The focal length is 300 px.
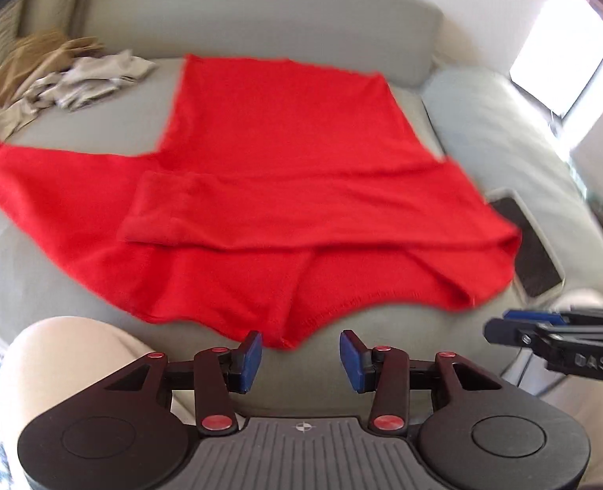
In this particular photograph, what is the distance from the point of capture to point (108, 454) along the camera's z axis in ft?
0.126

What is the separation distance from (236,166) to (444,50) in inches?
29.41

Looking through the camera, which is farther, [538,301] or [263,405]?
[538,301]

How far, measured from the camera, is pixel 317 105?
1.354ft

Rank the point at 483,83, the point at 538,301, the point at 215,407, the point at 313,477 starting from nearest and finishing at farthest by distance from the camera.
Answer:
the point at 313,477
the point at 215,407
the point at 538,301
the point at 483,83

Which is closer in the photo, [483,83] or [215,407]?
[215,407]

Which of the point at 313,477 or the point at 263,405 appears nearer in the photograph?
the point at 313,477

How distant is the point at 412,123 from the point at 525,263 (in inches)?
11.80

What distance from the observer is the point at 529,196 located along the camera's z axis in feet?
1.084

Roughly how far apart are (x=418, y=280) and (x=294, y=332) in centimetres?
11.3

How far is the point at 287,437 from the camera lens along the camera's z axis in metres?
0.053

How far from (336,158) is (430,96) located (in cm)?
38.2

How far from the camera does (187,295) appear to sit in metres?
0.177

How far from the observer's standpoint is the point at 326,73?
48.9cm

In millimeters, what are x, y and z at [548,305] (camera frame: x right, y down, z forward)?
(307, 69, 261)

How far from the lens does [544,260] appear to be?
0.280m

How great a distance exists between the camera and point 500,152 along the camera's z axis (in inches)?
14.98

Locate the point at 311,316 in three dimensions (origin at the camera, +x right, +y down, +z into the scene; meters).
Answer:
(0.007, 0.048, 0.193)

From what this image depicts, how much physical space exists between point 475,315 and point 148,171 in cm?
31.4

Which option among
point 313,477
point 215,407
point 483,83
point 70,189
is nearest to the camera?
point 313,477

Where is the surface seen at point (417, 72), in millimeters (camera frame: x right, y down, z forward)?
(261, -398, 544)

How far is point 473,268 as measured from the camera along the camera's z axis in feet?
0.811

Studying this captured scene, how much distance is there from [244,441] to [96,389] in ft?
0.155
